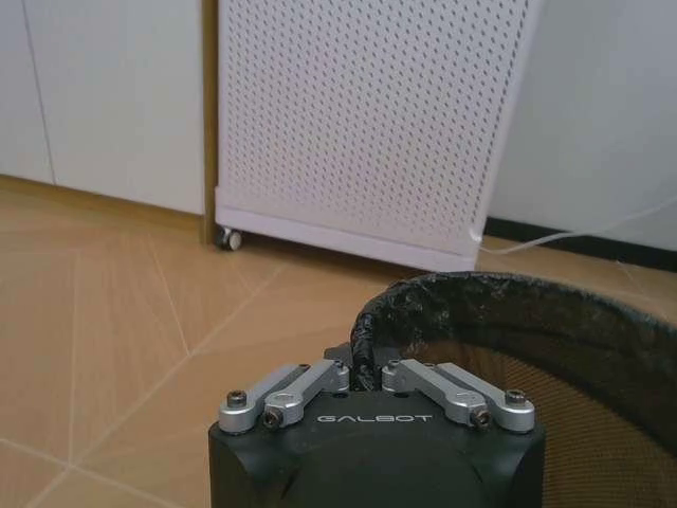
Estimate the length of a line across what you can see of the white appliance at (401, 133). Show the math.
Real size ≈ 54.2 cm
Opposite edges: (220, 130), (505, 135)
Apparent size = sqrt((505 - 220)^2 + (135 - 130)^2) = 285 px
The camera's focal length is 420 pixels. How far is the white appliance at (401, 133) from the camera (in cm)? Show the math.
Depth = focal length * real size / apparent size = 420 * 54.2 / 285 = 79.9 cm
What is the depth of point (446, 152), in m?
0.738
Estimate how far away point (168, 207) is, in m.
0.933
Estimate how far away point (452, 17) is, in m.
0.660
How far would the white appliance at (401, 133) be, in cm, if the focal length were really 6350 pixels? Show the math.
Depth = focal length * real size / apparent size = 6350 * 54.2 / 285 = 1207.6 cm
